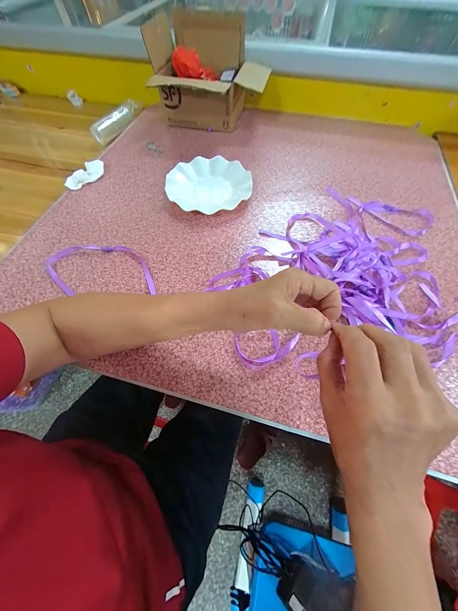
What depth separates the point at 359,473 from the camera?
15.7cm

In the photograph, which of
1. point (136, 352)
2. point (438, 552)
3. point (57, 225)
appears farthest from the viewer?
point (438, 552)

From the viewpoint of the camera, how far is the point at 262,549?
1.472ft

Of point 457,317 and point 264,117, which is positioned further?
point 264,117

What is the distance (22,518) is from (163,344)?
0.658ft

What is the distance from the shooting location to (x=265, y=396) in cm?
29.1

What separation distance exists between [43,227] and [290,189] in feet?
1.730

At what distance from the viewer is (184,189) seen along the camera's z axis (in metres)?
0.463

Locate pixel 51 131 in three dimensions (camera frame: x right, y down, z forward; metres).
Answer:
(-0.568, -0.557, 0.691)

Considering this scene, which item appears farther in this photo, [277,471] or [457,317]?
[277,471]

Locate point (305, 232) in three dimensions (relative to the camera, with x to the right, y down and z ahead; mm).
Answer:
(152, -145, 430)

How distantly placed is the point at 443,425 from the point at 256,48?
830 millimetres

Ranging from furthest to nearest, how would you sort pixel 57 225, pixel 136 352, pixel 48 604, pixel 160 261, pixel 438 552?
1. pixel 438 552
2. pixel 57 225
3. pixel 160 261
4. pixel 136 352
5. pixel 48 604

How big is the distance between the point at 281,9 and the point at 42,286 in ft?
5.934

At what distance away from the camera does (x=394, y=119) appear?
0.602 meters

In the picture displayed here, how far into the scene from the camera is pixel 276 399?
290mm

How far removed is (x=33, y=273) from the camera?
1.276ft

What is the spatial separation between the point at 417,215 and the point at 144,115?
769mm

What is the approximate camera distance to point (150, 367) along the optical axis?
309 mm

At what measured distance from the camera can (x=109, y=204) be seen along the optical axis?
1.560 feet

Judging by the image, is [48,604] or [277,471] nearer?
[48,604]

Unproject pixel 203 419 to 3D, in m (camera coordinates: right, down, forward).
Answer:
(-0.059, 0.266, 0.504)

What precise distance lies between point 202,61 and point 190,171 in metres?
0.338
